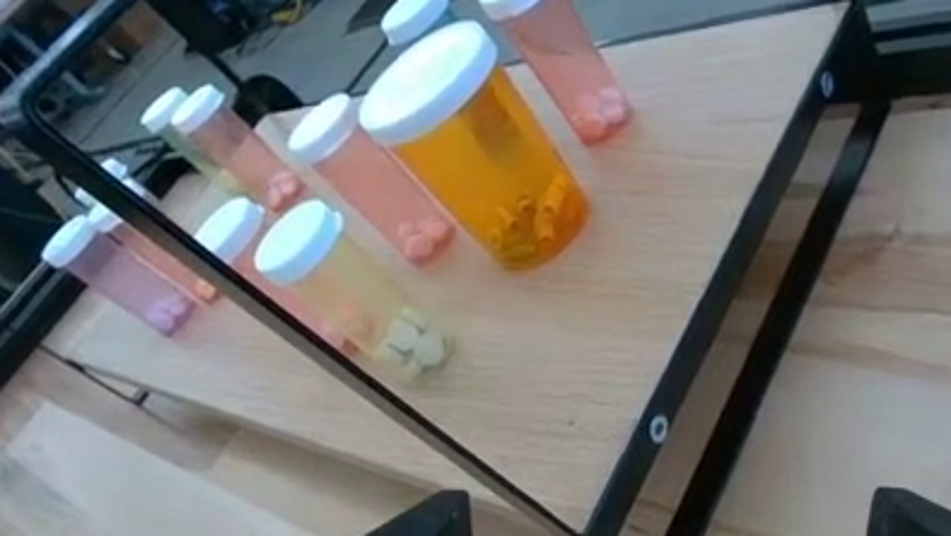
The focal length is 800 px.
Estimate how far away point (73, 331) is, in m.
0.52
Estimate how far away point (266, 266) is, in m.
0.20
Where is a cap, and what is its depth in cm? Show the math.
Location: (433, 80)
Edges: (374, 137), (481, 30)
Apparent size = √((481 - 374)² + (137 - 30)²) = 151 px
Real size ≈ 3.9 cm
Depth = focal length × real size / apparent size = 800 × 3.9 / 151 = 20.7 cm
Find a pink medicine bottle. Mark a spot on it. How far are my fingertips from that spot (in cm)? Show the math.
Where the fingertips would meet: pixel (664, 521), depth ≈ 10.9 cm
Pink medicine bottle: pixel (331, 146), depth ≈ 23.6 cm
Forward = object depth - fingertip depth = 23.6 - 10.9 = 12.7 cm
Right of the fingertips ≈ -8.6 cm
Down from the fingertips ≈ -8.9 cm
Total distance = √(forward² + right² + down²) = √(12.7² + (-8.6)² + (-8.9)²) = 17.7 cm
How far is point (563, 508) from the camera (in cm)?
16.7
